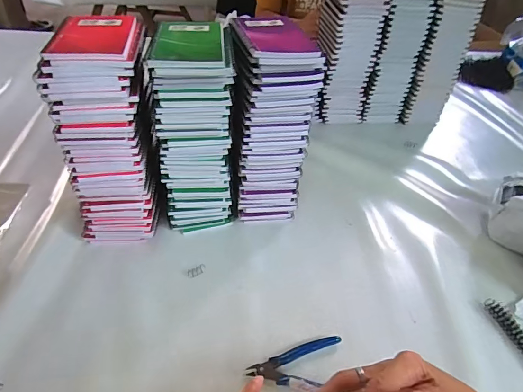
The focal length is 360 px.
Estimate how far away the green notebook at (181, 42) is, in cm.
42.2
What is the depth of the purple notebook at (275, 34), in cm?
45.3
